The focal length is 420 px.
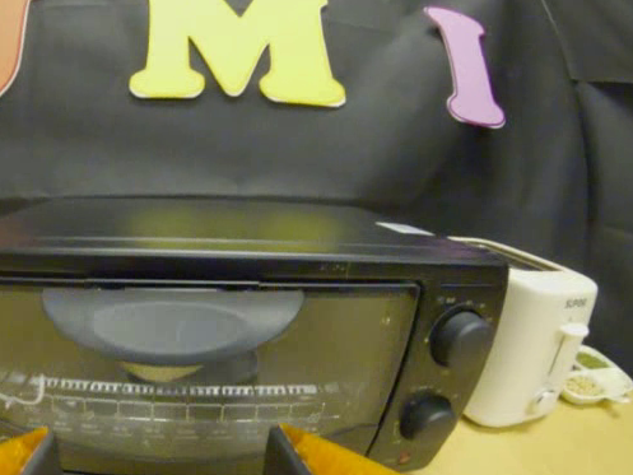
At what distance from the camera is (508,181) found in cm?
80.7

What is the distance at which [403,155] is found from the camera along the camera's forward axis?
697mm

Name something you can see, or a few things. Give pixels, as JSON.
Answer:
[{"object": "oven door", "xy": [175, 372]}, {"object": "small dish", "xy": [595, 383]}, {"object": "white toaster", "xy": [531, 347]}]

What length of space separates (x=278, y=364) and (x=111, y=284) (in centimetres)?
9.3

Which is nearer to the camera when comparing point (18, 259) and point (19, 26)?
point (18, 259)

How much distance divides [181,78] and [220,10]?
17.8 centimetres

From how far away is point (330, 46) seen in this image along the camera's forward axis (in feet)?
2.183

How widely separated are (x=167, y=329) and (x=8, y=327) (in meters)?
0.088

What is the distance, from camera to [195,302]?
0.160 metres

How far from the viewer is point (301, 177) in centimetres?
62.9

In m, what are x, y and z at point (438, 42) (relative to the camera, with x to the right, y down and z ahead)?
(0.288, -0.444, 0.736)

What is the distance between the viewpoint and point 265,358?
195mm

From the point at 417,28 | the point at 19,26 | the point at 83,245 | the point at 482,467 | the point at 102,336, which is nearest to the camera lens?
the point at 102,336

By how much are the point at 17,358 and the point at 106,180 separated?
424mm

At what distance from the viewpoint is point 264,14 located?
0.629 m

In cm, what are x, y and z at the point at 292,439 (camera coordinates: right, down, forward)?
(-0.4, 7.8, 12.8)

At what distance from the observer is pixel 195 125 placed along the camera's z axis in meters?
0.574

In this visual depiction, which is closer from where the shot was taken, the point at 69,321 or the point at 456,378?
the point at 69,321
